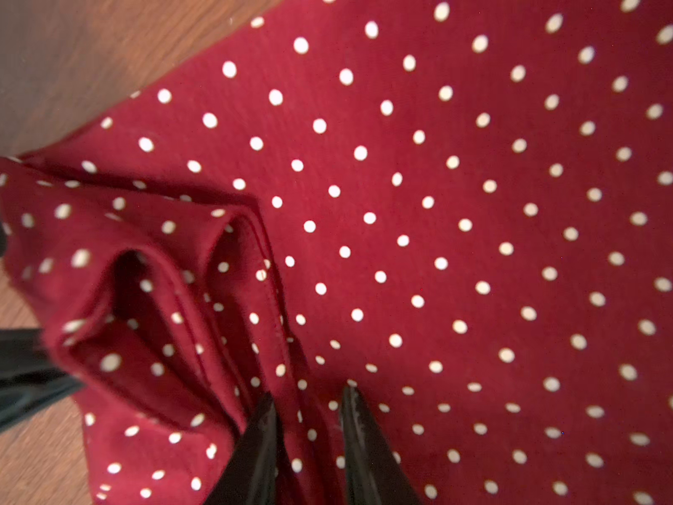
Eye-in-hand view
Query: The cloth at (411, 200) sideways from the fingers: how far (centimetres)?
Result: 2.7 centimetres right
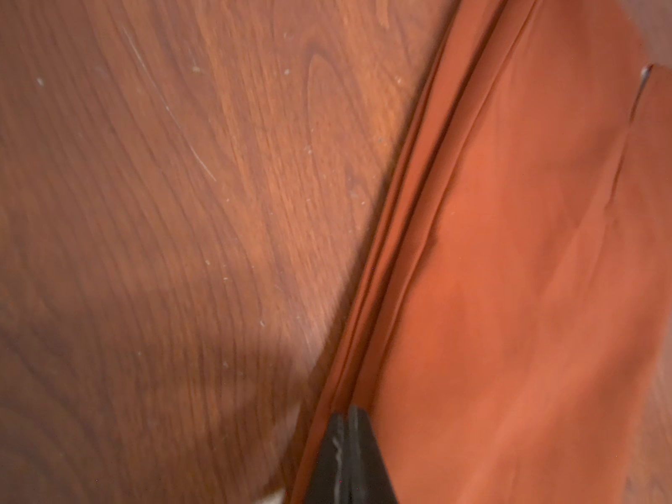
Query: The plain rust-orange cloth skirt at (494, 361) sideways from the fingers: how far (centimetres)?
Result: 6.6 centimetres right
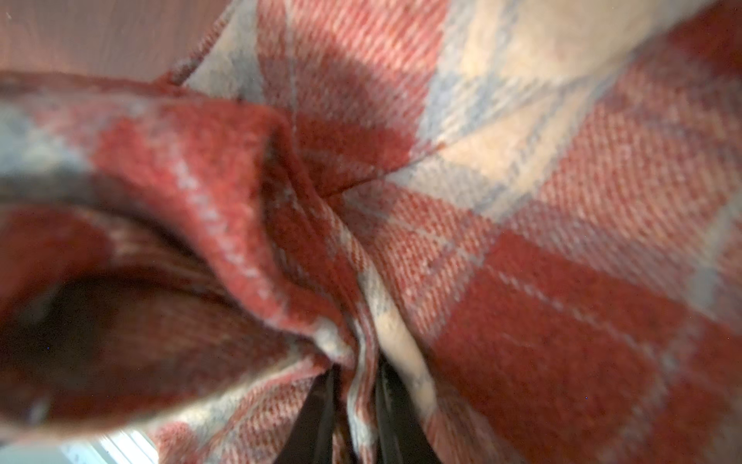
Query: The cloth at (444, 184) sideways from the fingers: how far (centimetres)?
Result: 2.2 centimetres right
